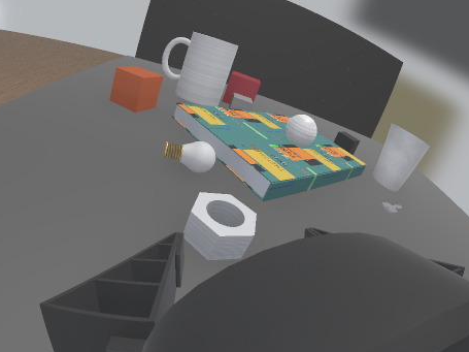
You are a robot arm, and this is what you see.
vertical distance from gripper axis to the mug near 202,68 (gripper frame)?
=> Up 16.4 cm.
Which lies nearer to the arm's fingertips, the cube near 135,88 or the nut?
=> The nut.
gripper has to go left to reach the book? Yes or no?
=> No.
What's the horizontal offset of the mug near 202,68 from the tool tip in this view?
=> Left 1.9 cm.
wrist cam: the cube near 240,102 above or below the jaws' center line, how far
=> Up 11.3 cm.
Should the hand be moved left or right to match up with the key?
=> Right.
